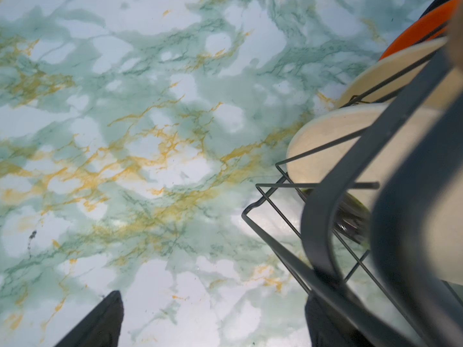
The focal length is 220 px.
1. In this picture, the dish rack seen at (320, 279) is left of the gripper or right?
Right
